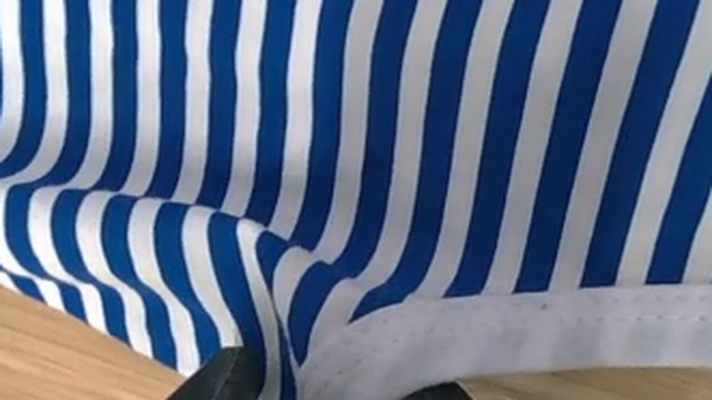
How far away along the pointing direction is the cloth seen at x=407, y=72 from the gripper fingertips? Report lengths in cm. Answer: 3.0 cm
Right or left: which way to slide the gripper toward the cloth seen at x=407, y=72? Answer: right
